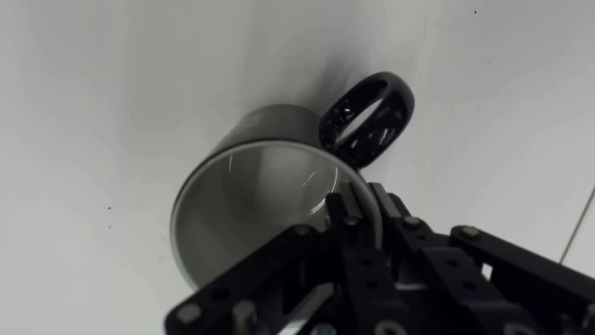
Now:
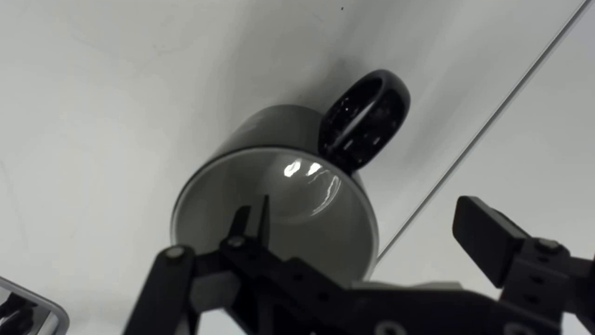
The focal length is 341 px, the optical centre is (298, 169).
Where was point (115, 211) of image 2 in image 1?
hidden
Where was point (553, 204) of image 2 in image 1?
out of view
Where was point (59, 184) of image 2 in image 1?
hidden
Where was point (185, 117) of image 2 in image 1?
hidden
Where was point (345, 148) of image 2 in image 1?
moved
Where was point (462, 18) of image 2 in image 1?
out of view
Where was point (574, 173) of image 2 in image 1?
out of view
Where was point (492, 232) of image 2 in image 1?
on the gripper
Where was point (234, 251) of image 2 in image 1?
on the gripper
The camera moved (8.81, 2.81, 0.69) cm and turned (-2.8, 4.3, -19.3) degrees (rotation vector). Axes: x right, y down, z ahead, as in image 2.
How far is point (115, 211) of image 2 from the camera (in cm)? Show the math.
Match in image 1: hidden, so can't triangulate
Depth ≈ 24.5 cm
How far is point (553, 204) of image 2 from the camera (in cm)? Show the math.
Match in image 1: out of view, so can't triangulate
Depth ≈ 22.8 cm
